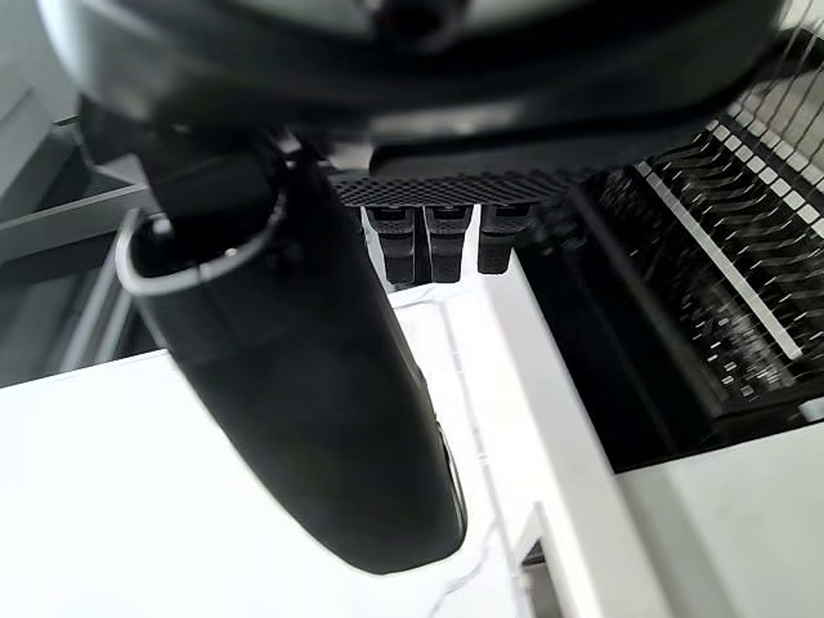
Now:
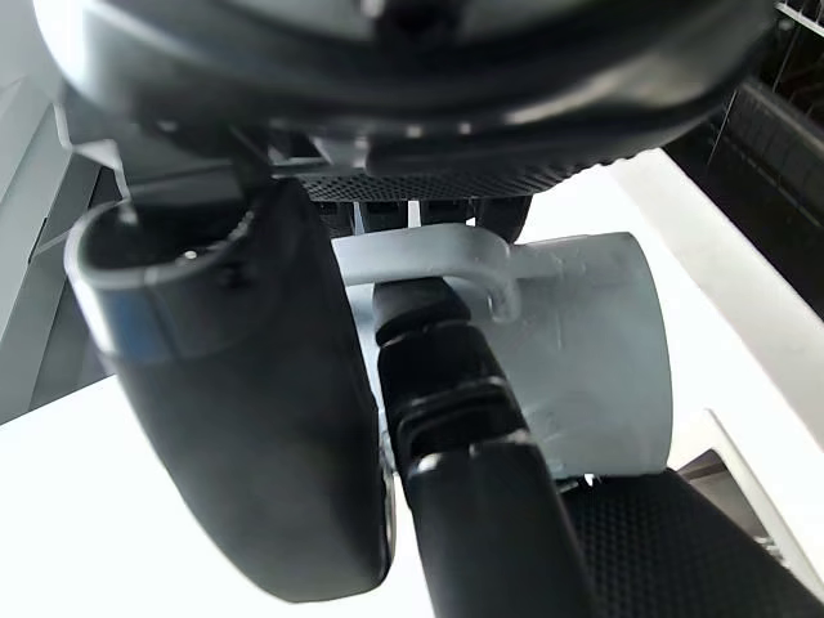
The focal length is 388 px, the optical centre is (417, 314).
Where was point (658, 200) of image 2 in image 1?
[518, 337]
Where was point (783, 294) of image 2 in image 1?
[581, 430]
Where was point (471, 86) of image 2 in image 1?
on the gripper
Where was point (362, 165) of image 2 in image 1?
on the gripper
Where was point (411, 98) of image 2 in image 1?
on the gripper
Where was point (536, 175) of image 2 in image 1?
on the gripper
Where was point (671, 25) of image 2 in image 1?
on the gripper
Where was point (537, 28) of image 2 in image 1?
on the gripper
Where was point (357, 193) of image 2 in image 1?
on the gripper
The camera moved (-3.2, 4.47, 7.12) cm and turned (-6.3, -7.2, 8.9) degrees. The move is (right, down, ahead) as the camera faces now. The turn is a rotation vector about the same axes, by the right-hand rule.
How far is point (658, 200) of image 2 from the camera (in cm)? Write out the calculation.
Same point in image 1: (518, 337)
Lens distortion: small
Corrected for the turn = (518, 337) rotated by (6.3, 7.2, -8.9) degrees = (571, 274)
Parallax in x = 571 - 658 = -87 px
Pixels from centre = 571 - 417 = 154 px
Depth = (focal length · move right - pixels from centre · move ahead) / parallax = (388 · (-3.2) - 154 · 7.12) / (-87) = (-1241.6 - 1096.48) / (-87) = -2338.08 / (-87) = 26.9 cm
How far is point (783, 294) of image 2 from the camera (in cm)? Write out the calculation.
Same point in image 1: (581, 430)
Lens distortion: small
Corrected for the turn = (581, 430) rotated by (6.3, 7.2, -8.9) degrees = (651, 360)
Parallax in x = 651 - 783 = -132 px
Pixels from centre = 651 - 417 = 234 px
Depth = (focal length · move right - pixels from centre · move ahead) / parallax = (388 · (-3.2) - 234 · 7.12) / (-132) = (-1241.6 - 1666.08) / (-132) = -2907.68 / (-132) = 22.0 cm
